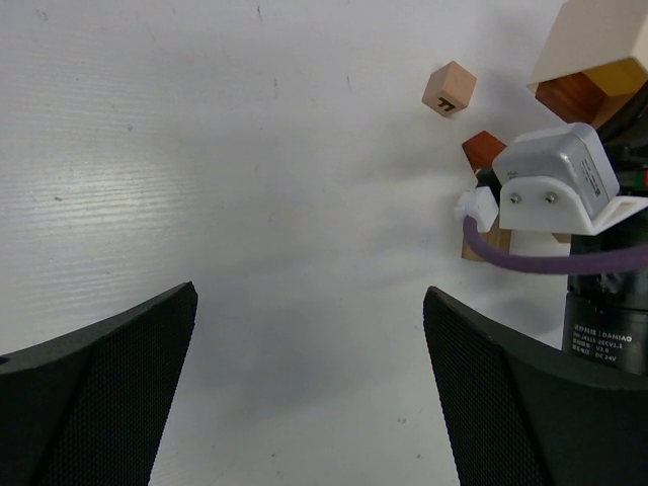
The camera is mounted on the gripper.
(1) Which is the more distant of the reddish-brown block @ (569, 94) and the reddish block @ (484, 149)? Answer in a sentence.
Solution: Between the reddish-brown block @ (569, 94) and the reddish block @ (484, 149), the more distant from the lens is the reddish block.
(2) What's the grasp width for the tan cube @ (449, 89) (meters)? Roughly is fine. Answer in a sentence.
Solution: The width of the tan cube @ (449, 89) is 0.04 m.
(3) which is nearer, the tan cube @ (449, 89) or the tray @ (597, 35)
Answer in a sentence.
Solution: Of the tan cube @ (449, 89) and the tray @ (597, 35), the lower depth value goes to the tray.
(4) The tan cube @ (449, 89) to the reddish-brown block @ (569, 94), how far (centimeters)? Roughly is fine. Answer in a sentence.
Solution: The 3D distance between the tan cube @ (449, 89) and the reddish-brown block @ (569, 94) comes to 9 cm.
